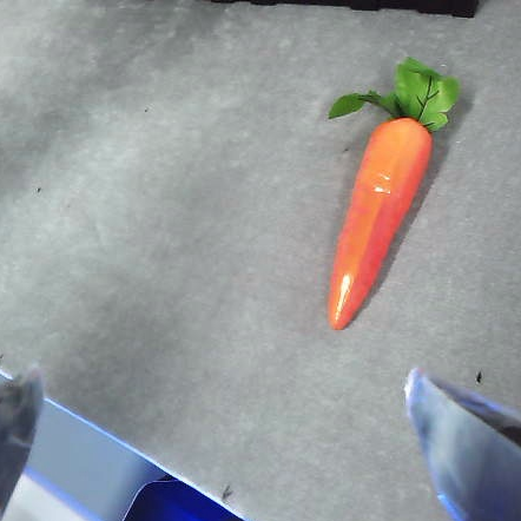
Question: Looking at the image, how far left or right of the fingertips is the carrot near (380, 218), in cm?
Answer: Right by 9.3 centimetres.

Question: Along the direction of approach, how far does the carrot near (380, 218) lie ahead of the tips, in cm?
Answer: 20.4 centimetres.

